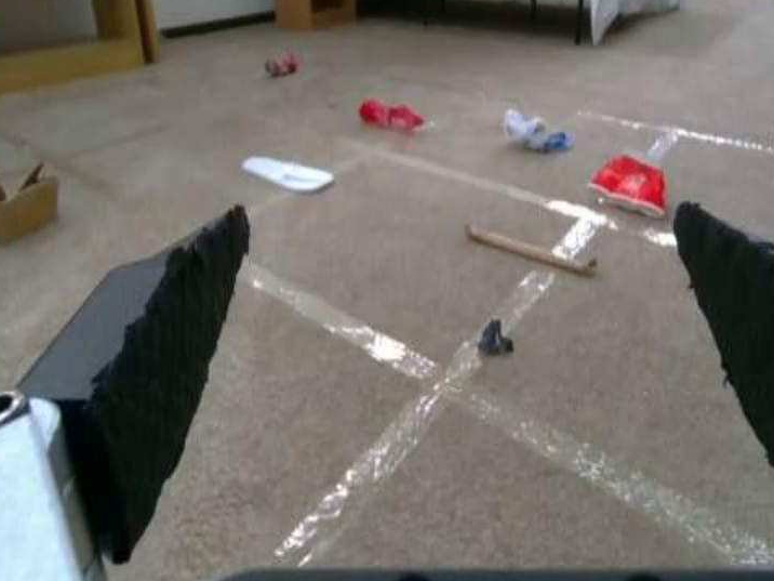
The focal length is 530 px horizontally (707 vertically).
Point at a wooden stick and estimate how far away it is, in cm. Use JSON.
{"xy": [534, 252], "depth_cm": 96.0}
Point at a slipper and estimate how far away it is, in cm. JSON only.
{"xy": [292, 176], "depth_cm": 127.0}
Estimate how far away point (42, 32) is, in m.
2.439
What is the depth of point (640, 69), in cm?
216.0
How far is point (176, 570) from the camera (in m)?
0.504
